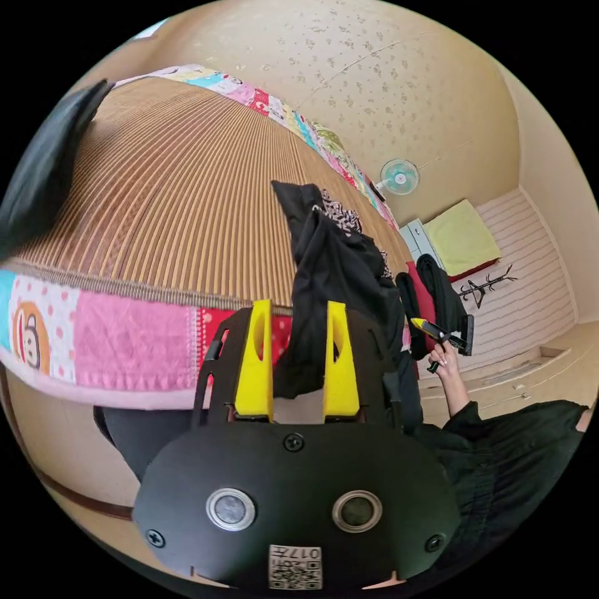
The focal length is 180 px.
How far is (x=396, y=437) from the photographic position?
4.6 cm

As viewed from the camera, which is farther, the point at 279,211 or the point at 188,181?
the point at 279,211

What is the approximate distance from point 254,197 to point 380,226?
1.151 meters

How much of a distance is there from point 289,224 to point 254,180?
0.515ft

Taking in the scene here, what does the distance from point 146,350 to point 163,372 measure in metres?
0.033

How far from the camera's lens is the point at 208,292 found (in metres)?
0.217

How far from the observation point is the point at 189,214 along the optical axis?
228 millimetres

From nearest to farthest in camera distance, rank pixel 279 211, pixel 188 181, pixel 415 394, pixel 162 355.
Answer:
pixel 162 355
pixel 188 181
pixel 279 211
pixel 415 394

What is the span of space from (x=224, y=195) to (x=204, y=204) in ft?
0.187

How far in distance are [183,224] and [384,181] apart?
7.847 ft

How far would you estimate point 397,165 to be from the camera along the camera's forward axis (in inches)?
57.55

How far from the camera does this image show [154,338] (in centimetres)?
16.0

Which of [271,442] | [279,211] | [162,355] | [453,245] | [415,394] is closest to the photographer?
[271,442]

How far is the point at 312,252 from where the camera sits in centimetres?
33.8

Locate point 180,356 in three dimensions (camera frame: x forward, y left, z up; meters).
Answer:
(0.179, 0.149, -0.060)

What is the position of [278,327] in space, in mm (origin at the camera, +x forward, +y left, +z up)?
(281, 39, -32)

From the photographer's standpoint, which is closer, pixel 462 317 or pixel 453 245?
pixel 462 317

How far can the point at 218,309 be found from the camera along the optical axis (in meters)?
0.221

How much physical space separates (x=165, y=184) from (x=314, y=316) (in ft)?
1.198

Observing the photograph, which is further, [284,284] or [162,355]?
[284,284]

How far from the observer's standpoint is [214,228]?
0.831ft

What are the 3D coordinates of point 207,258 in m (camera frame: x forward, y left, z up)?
(0.231, 0.139, 0.071)

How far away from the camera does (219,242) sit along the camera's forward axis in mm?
251
